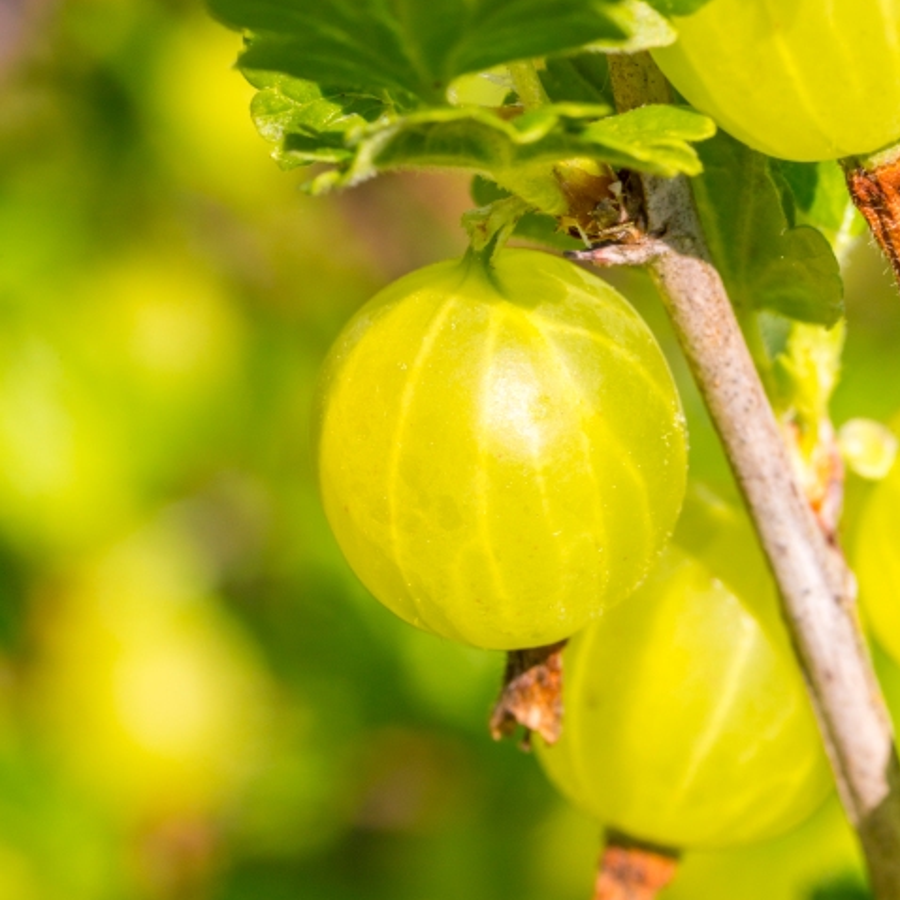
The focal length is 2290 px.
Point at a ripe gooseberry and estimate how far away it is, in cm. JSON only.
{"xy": [499, 447], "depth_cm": 10.4}
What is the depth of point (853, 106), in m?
0.104
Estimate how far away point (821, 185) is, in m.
0.125
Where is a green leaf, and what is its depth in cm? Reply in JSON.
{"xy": [424, 36], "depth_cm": 9.8}
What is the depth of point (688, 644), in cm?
12.5
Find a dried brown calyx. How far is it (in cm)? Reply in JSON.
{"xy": [899, 219], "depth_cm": 11.1}
